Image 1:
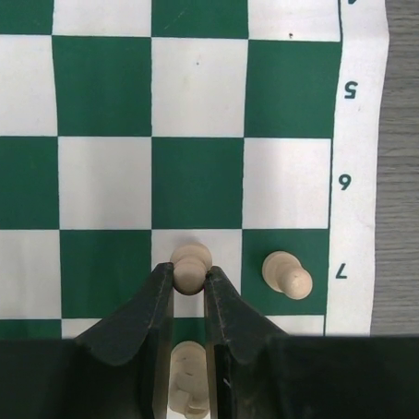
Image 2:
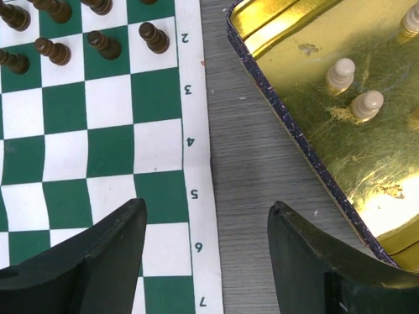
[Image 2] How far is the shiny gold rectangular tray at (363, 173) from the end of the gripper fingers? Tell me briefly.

Close to 0.125 m.

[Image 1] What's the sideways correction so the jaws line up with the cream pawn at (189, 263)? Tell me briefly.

Around 0.001 m right.

